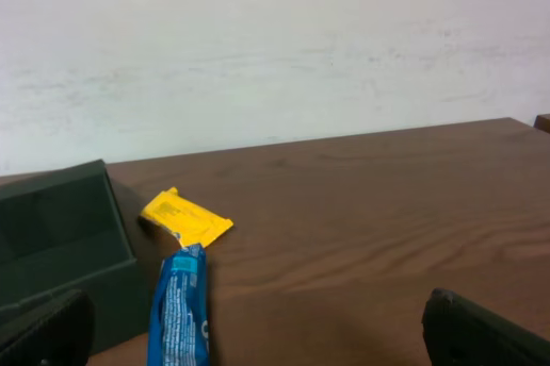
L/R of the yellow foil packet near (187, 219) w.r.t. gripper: Left
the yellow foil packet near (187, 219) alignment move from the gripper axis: 8 centimeters to the left; 13 centimeters down
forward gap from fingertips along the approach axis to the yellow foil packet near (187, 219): 29 centimeters
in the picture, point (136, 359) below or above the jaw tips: Below
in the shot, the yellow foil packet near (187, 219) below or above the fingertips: Above
